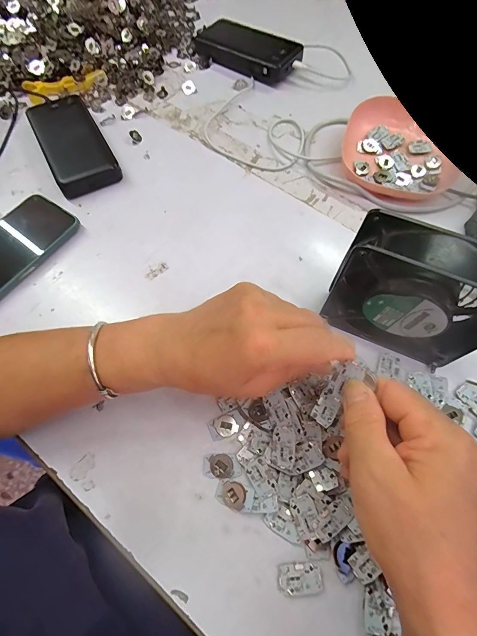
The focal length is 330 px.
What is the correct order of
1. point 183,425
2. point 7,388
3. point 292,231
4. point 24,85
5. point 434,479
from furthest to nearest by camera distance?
point 24,85, point 292,231, point 183,425, point 7,388, point 434,479

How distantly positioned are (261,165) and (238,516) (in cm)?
38.5

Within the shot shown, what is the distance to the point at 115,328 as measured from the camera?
0.243m

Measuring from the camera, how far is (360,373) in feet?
0.691

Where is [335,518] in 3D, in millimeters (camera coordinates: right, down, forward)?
(70, 146, 239)

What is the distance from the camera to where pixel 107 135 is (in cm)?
44.1

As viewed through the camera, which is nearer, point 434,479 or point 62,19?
point 434,479

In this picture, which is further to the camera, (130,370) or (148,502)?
(148,502)

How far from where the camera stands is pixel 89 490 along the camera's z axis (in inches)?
10.41

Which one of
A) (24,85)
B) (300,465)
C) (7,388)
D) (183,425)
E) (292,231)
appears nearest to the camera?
(7,388)

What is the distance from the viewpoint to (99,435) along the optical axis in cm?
28.2

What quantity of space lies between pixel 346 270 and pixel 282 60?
40.0 cm

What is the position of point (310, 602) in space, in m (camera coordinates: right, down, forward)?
(0.051, 0.201, 0.233)

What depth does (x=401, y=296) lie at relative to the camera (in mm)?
244

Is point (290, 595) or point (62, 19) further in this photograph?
point (62, 19)

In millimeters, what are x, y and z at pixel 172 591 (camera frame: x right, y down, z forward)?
(-47, 196, 237)

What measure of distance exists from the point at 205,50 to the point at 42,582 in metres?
0.662

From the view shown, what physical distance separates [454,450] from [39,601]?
231 millimetres

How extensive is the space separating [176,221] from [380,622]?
39.0 cm

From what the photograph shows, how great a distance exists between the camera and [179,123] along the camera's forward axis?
1.491 ft

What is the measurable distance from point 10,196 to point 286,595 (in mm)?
488

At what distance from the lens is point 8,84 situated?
0.474m

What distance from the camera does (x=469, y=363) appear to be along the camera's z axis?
308mm
